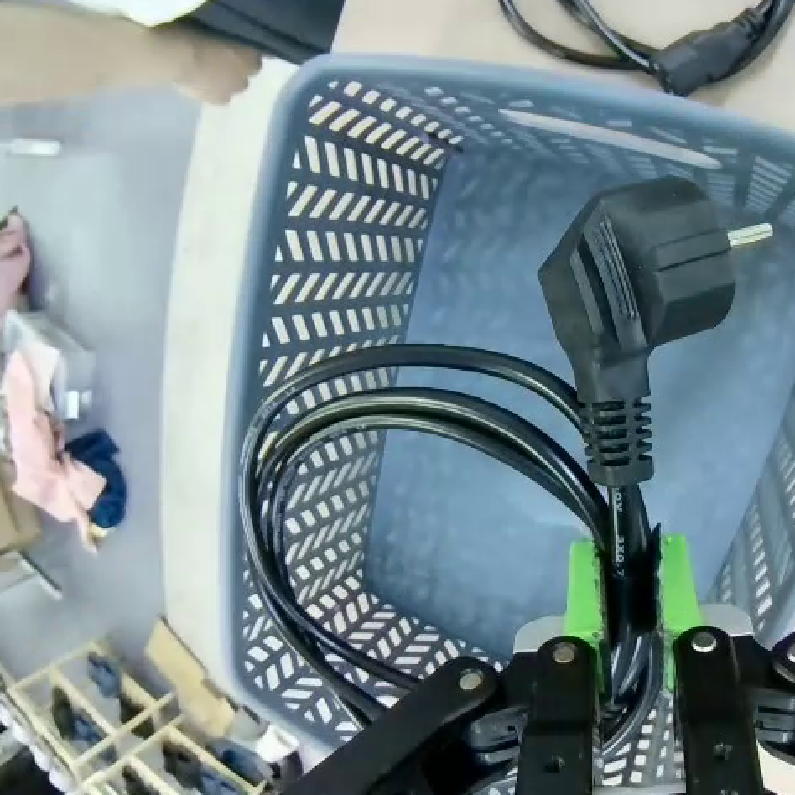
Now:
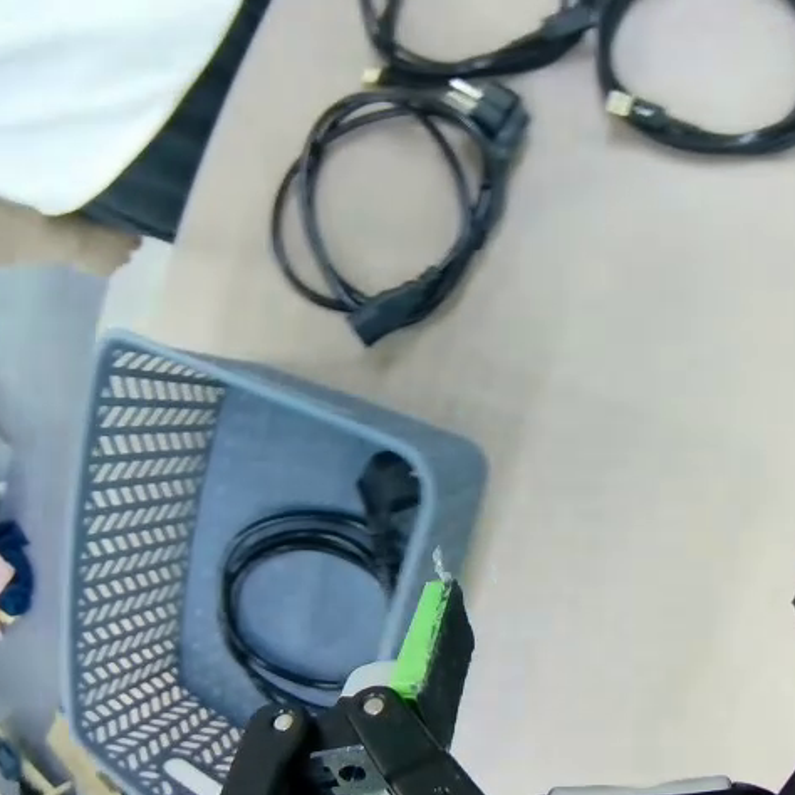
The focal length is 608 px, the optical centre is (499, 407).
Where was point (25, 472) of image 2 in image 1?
[112, 377]
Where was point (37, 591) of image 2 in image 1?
[132, 499]
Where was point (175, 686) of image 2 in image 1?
[361, 594]
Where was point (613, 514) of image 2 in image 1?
out of view
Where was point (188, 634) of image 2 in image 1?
[381, 522]
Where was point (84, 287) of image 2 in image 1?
[161, 176]
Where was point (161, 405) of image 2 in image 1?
[367, 192]
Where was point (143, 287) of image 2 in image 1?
[227, 165]
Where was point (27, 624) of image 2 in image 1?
[123, 535]
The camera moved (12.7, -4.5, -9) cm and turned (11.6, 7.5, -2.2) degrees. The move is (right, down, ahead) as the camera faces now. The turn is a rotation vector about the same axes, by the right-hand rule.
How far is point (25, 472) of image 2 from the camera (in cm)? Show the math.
Match in image 1: (112, 377)
Lens distortion: too large to triangulate
Estimated depth ≈ 169.9 cm
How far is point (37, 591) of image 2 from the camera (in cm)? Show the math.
Match in image 1: (132, 499)
Lens distortion: too large to triangulate
Estimated depth ≈ 170.8 cm
